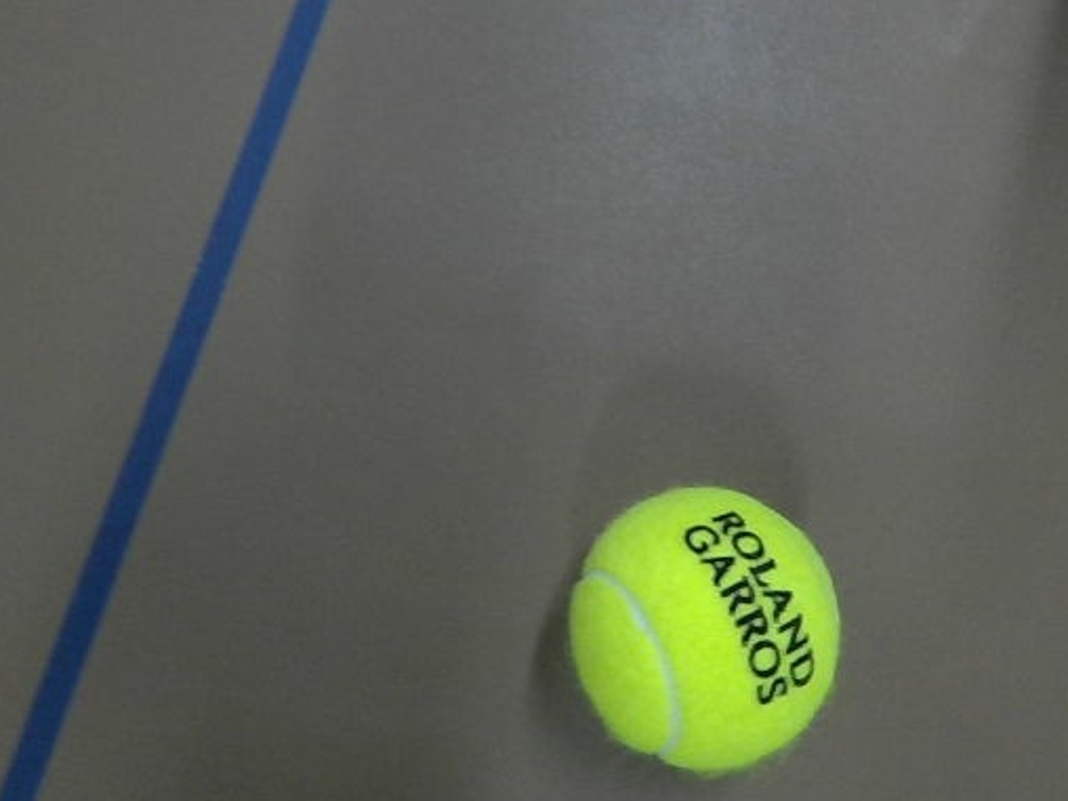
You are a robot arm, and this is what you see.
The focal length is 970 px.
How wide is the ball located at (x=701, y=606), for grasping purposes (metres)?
0.067 m
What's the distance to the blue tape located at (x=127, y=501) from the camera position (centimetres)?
28.3 cm
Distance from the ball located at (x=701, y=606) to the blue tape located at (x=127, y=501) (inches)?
6.7 in
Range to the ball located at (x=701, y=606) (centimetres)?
22.5 cm
